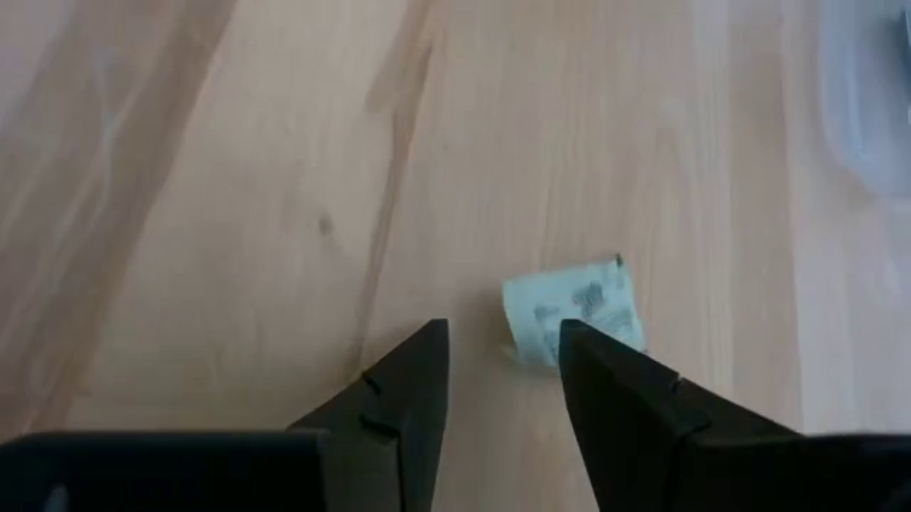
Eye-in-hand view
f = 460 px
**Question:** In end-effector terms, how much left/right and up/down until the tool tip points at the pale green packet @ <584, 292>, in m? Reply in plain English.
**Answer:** 0.025m right and 0.002m up.

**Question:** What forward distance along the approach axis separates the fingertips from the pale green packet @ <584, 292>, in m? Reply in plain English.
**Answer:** Something like 0.020m.

